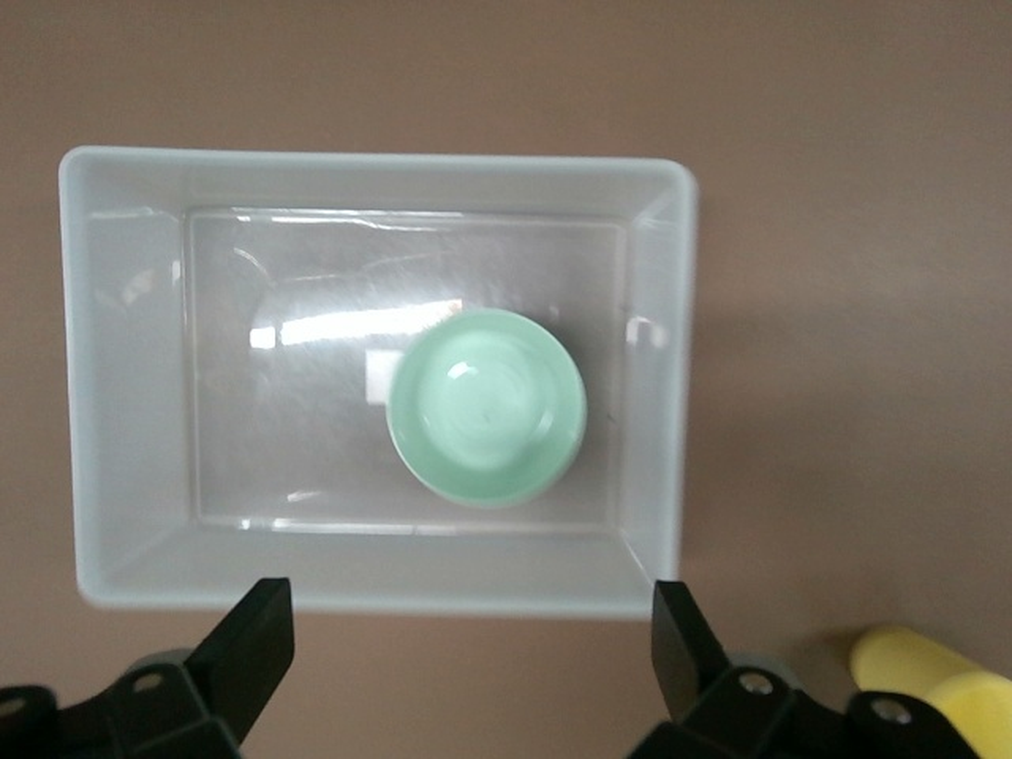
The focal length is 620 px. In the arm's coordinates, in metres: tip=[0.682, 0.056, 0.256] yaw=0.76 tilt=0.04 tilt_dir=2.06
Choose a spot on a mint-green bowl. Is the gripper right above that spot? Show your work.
Mint-green bowl: pixel (486, 407)
Spot straight below the gripper: (493, 458)
Gap right in the picture: about -0.004 m
Gap up in the picture: about 0.035 m
Picture right, in the arm's axes = (cos(yaw), sin(yaw)) = (cos(0.76), sin(0.76)) = (0.725, 0.689)
Picture up, in the arm's axes = (-sin(yaw), cos(yaw)) = (-0.689, 0.725)
Move = gap right * picture right + gap up * picture up = -0.004 * (0.725, 0.689) + 0.035 * (-0.689, 0.725) = (-0.027, 0.023) m
Goal = tip + move = (0.682, 0.056) + (-0.027, 0.023) = (0.655, 0.079) m
Length of the move = sqrt((-0.027)^2 + 0.023^2) = 0.035 m
Lined up (within 0.02 m)? 0.035 >= 0.02, so no
